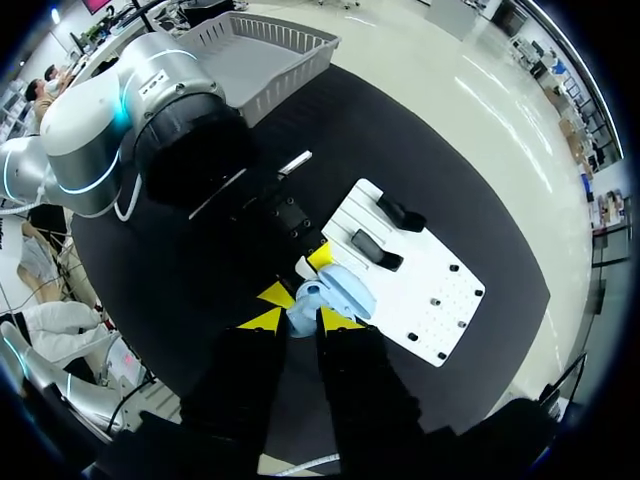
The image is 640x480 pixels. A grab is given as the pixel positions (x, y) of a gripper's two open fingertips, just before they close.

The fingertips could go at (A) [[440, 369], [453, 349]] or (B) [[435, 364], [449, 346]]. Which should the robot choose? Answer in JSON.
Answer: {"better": "B", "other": "slips"}

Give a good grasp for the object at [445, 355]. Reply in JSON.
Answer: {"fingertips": [[436, 365], [447, 346]]}

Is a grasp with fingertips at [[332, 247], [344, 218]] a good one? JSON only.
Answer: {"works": false, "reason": "misses"}

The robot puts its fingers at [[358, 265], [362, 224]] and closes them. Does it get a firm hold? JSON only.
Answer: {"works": true}

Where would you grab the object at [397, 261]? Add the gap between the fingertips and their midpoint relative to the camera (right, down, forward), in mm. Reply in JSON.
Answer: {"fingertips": [[362, 265], [379, 238]], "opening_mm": 42, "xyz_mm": [80, 23, 263]}

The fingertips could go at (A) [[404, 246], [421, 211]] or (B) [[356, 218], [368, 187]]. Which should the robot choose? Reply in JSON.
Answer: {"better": "A", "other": "misses"}

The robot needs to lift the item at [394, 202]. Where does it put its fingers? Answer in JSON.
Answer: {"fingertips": [[387, 230], [403, 202]]}

